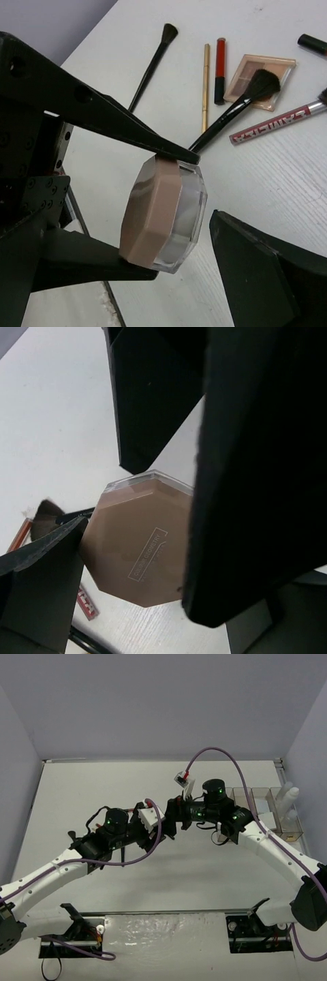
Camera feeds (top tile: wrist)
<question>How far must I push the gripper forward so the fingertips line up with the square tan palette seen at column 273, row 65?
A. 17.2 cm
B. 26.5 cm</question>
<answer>B</answer>
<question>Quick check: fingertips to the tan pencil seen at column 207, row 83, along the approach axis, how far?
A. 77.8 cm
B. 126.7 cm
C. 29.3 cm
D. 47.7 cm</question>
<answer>C</answer>
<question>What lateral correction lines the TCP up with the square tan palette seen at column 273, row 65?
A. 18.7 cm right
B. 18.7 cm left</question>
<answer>A</answer>
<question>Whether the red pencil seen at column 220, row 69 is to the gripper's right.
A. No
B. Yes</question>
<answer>B</answer>
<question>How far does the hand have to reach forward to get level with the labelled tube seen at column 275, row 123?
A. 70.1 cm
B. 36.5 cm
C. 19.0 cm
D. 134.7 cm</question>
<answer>C</answer>
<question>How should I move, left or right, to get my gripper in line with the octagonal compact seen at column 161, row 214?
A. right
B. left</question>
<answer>A</answer>
